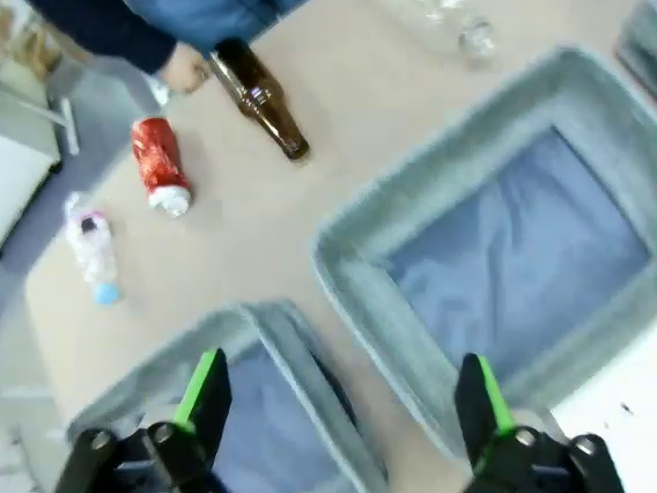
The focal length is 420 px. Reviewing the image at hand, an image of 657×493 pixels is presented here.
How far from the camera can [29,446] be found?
148.0 centimetres

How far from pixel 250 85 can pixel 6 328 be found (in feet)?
8.133

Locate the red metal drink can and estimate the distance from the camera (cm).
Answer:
[159,162], 46.4 cm

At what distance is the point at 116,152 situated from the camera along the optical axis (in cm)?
182.4

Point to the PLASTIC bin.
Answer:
(349, 279)

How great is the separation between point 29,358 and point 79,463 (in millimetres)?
2409

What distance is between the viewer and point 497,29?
39.8cm

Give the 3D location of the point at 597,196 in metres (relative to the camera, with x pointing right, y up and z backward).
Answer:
(0.245, 0.048, -0.327)

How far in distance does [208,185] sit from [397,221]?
24.1cm

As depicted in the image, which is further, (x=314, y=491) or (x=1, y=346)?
(x=1, y=346)

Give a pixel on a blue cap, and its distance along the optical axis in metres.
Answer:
(105,293), 0.473 metres

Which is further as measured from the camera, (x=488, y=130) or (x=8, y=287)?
(x=8, y=287)

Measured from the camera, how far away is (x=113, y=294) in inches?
18.89

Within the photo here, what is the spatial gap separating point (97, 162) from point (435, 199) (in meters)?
1.994

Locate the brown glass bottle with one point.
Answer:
(258, 94)

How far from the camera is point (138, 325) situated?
48.3 centimetres

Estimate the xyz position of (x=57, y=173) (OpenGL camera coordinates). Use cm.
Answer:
(-152.2, 42.9, -200.0)

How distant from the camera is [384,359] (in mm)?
285

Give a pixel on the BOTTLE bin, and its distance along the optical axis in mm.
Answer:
(281, 338), 326 mm

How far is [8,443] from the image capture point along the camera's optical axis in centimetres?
138.9

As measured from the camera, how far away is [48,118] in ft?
6.703

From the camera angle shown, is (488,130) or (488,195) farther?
(488,195)
